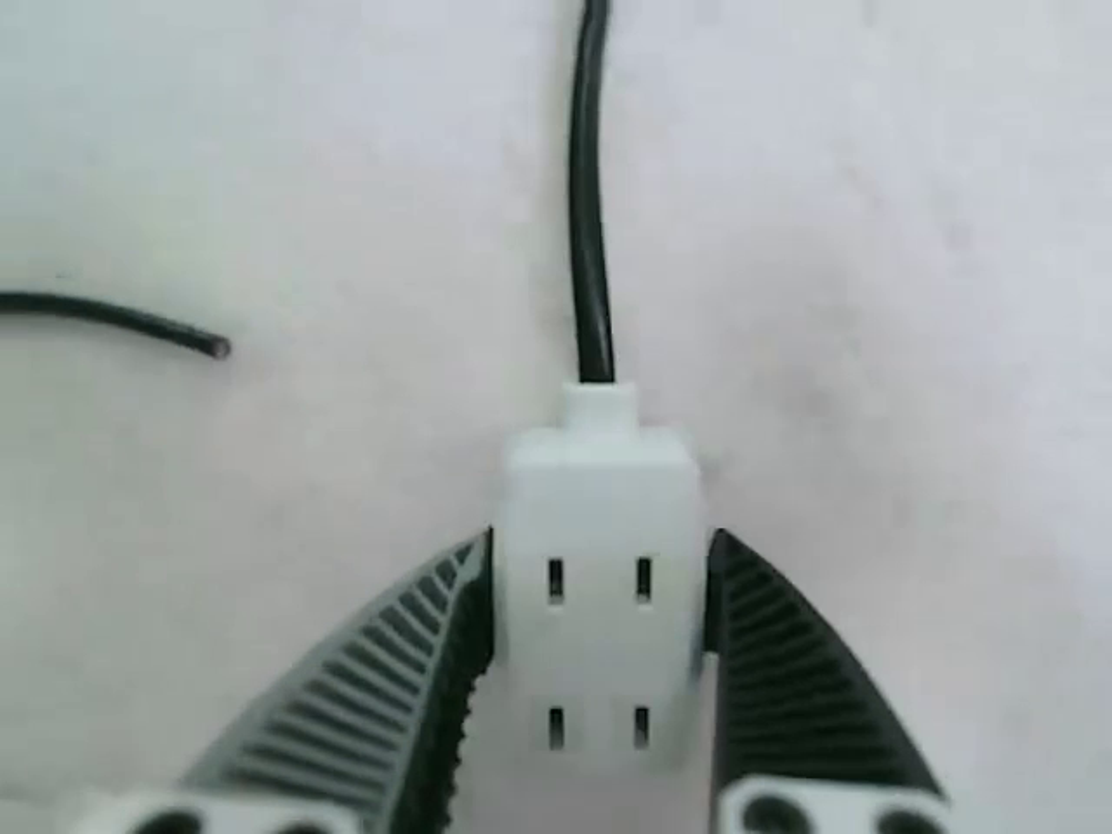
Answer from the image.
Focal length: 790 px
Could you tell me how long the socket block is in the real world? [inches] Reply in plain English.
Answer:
The real-world length of the socket block comes to approximately 2 inches.
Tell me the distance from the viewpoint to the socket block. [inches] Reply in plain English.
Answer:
Looking through the camera, the socket block is about 4 inches away.
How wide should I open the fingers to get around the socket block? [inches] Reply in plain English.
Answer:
The real-world width of the socket block is close to 1 inch.
